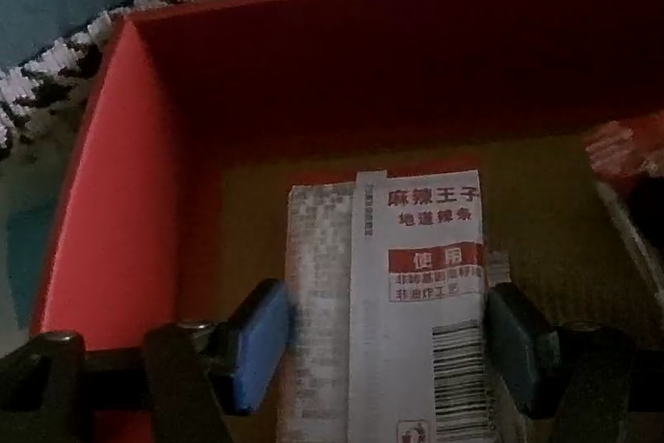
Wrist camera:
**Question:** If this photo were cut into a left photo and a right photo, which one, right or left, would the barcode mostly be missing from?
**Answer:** left

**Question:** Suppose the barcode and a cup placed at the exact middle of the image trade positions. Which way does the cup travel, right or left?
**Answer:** right

